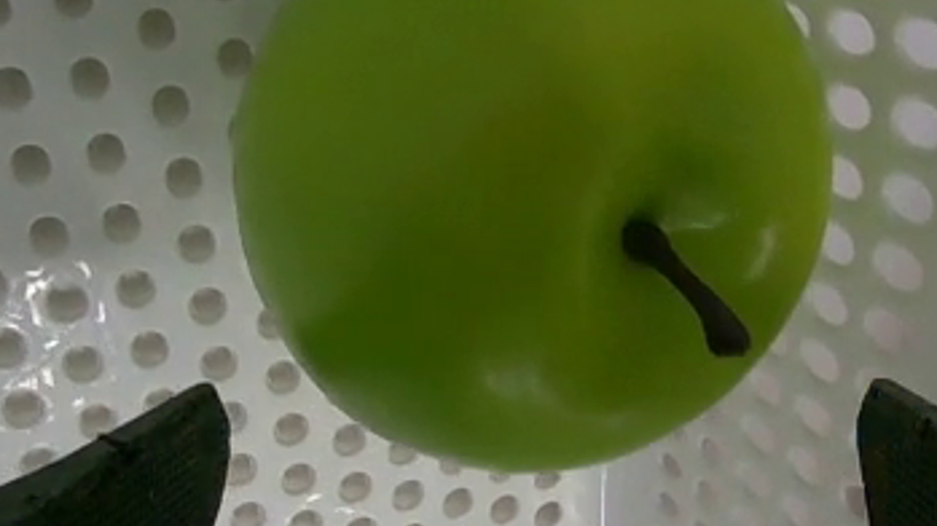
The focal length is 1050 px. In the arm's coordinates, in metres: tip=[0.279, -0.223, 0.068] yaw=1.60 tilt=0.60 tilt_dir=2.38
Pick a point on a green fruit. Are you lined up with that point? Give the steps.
Green fruit: at (532, 97)
Where the gripper would land, going straight down: (531, 391)
Error right in the image: about -0.006 m
Error up in the image: about 0.048 m
Image right, in the arm's axes = (cos(yaw), sin(yaw)) = (cos(1.60), sin(1.60)) = (-0.029, 1.000)
Image up, in the arm's axes = (-sin(yaw), cos(yaw)) = (-1.000, -0.029)
Move = error right * image right + error up * image up = -0.006 * (-0.029, 1.000) + 0.048 * (-1.000, -0.029) = (-0.048, -0.007) m
Target = tip + move = (0.279, -0.223) + (-0.048, -0.007) = (0.231, -0.230) m
Length of the move = sqrt((-0.048)^2 + (-0.007)^2) = 0.049 m
Lined up (within 0.02 m)? 0.049 >= 0.02, so no
